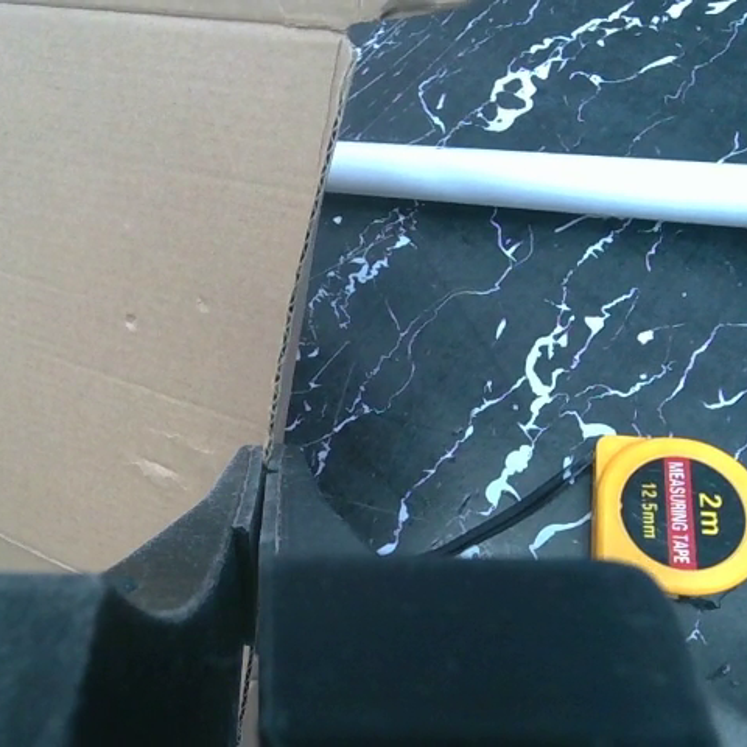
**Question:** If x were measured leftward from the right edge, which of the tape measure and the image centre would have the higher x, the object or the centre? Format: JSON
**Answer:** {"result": "the centre"}

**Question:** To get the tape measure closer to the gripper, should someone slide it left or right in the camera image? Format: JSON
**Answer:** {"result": "left"}

